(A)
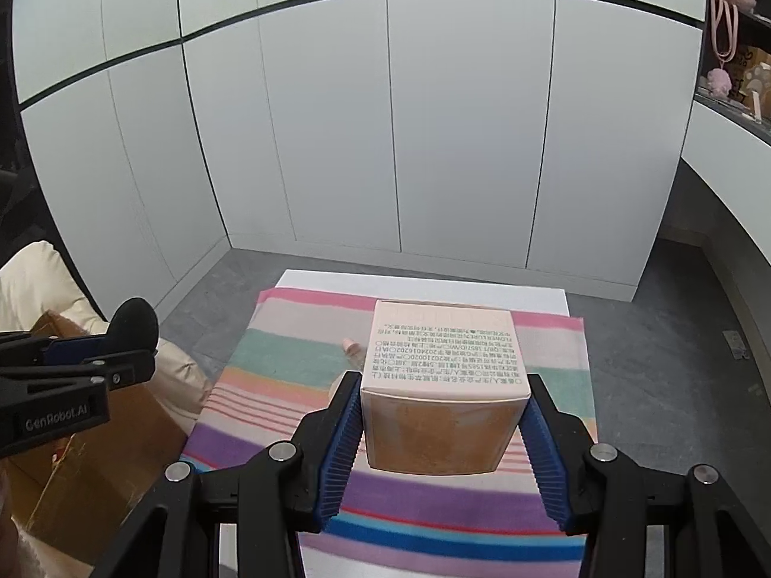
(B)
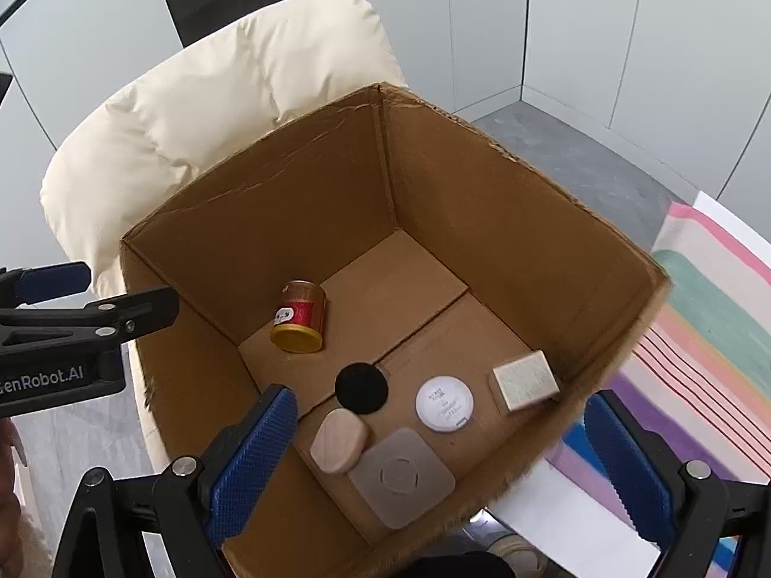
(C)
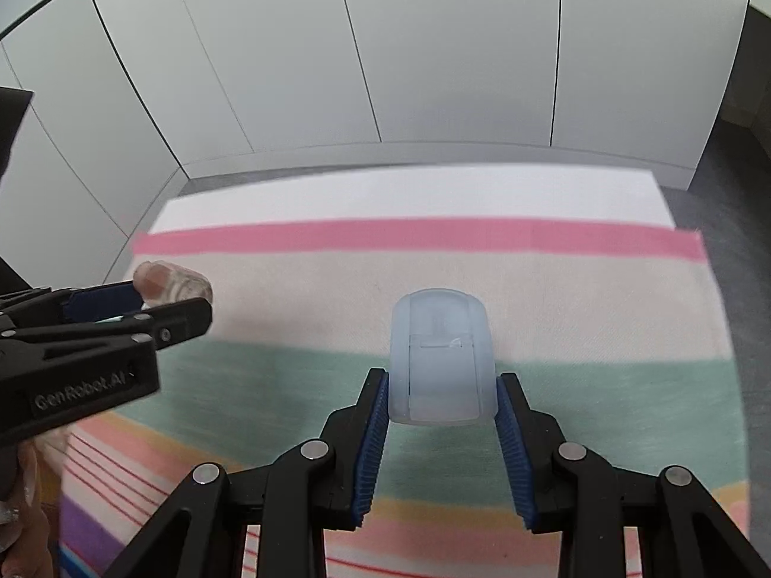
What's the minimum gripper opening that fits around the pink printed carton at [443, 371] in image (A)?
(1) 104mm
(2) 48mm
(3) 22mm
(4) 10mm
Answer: (2)
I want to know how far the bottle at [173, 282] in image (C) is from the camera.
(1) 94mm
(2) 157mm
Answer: (2)
